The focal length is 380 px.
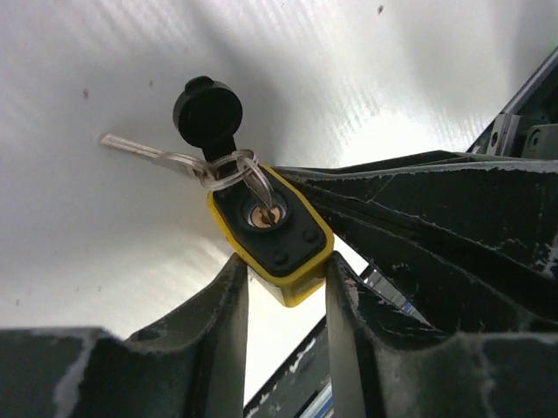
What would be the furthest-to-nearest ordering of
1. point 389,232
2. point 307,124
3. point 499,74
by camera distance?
point 499,74 → point 307,124 → point 389,232

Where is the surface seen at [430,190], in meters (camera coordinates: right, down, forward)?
(0.041, -0.005, 0.101)

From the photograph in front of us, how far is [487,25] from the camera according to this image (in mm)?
210

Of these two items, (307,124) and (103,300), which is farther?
(307,124)

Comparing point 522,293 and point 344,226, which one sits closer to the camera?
point 522,293

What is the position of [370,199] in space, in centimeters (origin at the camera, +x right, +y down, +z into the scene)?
(2.9, -0.3, 11.8)

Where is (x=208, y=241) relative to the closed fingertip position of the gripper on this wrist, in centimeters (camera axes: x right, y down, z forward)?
(-3.4, -0.5, 1.5)

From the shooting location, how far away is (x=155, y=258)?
0.15 m

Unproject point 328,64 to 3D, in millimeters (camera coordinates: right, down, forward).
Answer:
(22, -63, 163)

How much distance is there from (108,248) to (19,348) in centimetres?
11.5

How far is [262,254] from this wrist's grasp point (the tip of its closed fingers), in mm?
28

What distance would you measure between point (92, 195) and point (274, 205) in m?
0.06

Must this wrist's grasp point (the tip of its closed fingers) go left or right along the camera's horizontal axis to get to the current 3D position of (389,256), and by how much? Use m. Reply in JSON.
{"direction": "right", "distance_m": 0.029}

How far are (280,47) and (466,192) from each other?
0.10 metres

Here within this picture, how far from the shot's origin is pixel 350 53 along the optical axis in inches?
6.57

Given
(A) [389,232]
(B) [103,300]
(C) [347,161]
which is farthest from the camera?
(C) [347,161]

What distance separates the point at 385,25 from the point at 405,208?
0.351ft

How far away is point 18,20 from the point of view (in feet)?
0.34

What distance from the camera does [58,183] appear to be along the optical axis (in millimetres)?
125

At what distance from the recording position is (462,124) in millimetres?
231

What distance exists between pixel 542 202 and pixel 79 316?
153mm

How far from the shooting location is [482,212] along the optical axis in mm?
86

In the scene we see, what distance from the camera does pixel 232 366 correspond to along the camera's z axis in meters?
0.09

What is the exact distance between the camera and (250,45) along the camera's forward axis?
0.14 m

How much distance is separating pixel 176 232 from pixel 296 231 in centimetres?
5.5

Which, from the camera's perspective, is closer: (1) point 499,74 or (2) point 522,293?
(2) point 522,293

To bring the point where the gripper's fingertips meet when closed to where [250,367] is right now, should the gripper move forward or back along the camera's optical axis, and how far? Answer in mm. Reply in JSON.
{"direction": "forward", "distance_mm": 59}
